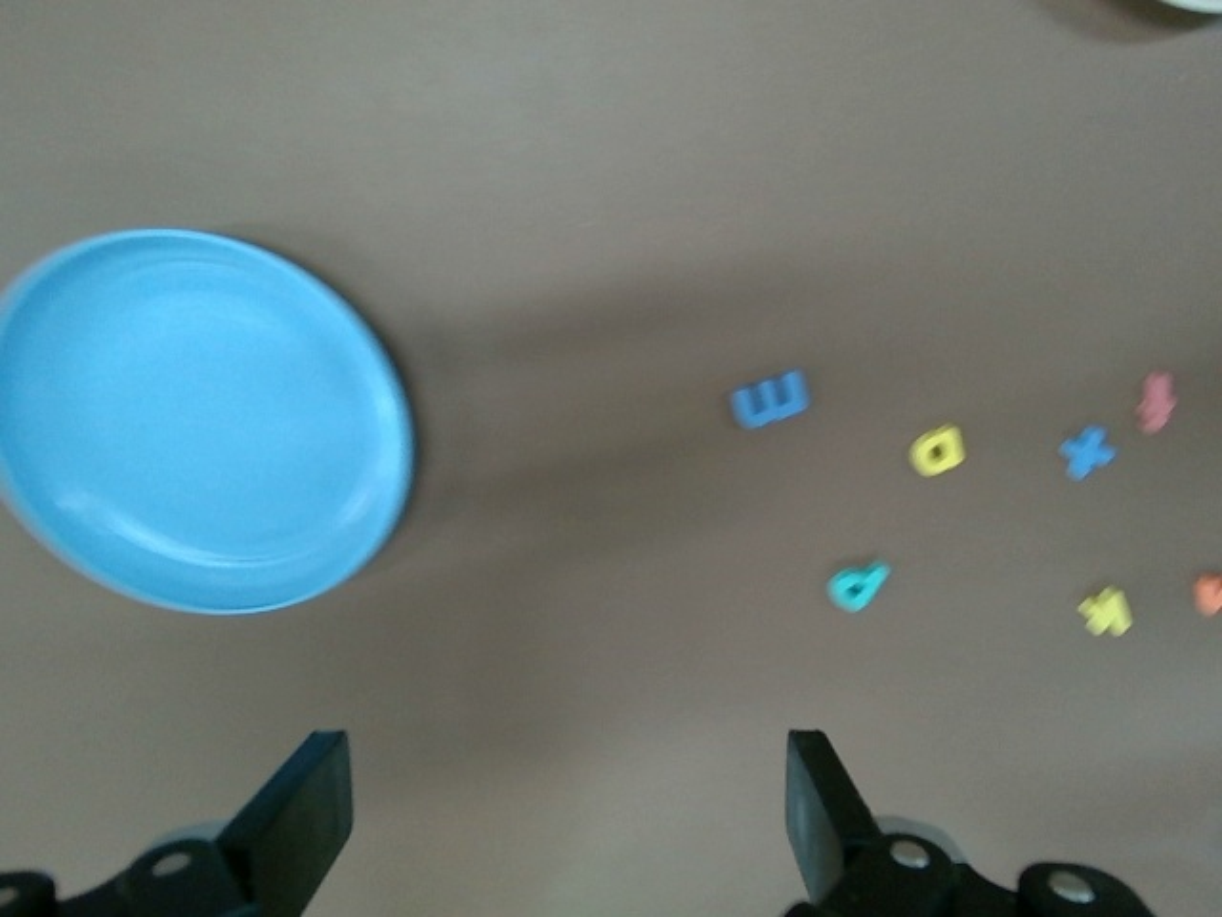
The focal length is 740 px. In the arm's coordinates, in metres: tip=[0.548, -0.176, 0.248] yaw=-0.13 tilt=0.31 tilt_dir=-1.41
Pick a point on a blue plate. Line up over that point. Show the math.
Blue plate: pixel (210, 449)
Spot straight below the gripper: (552, 405)
Gap right in the image: about -0.179 m
Gap up in the image: about -0.012 m
Image right, in the arm's axes = (cos(yaw), sin(yaw)) = (cos(-0.13), sin(-0.13)) = (0.992, -0.130)
Image up, in the arm's axes = (-sin(yaw), cos(yaw)) = (0.130, 0.992)
Move = gap right * image right + gap up * image up = -0.179 * (0.992, -0.130) + (-0.012) * (0.130, 0.992) = (-0.179, 0.011) m
Goal = tip + move = (0.548, -0.176) + (-0.179, 0.011) = (0.369, -0.165) m
Length of the move = sqrt((-0.179)^2 + 0.011^2) = 0.179 m
Lined up already (within 0.02 m)? 0.179 >= 0.02, so no
